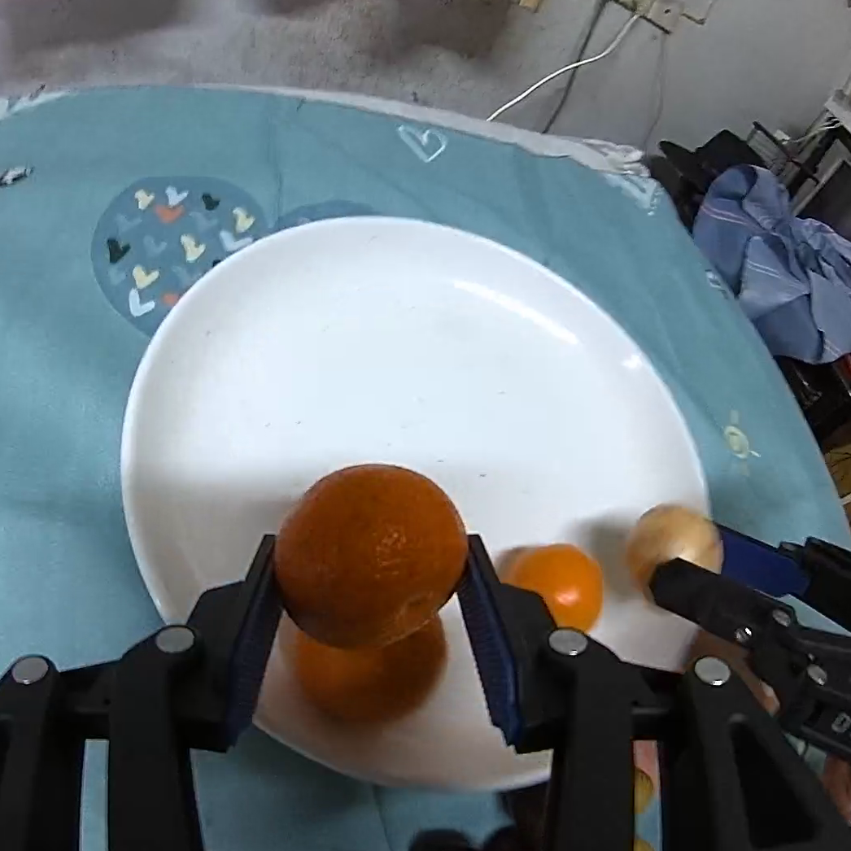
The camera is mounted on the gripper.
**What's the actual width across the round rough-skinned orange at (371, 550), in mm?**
I'd estimate 36 millimetres.

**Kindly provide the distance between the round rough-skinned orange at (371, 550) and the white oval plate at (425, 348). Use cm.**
Around 16.0 centimetres, point to point.

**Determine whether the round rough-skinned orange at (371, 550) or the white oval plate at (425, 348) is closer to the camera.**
Should be the round rough-skinned orange.

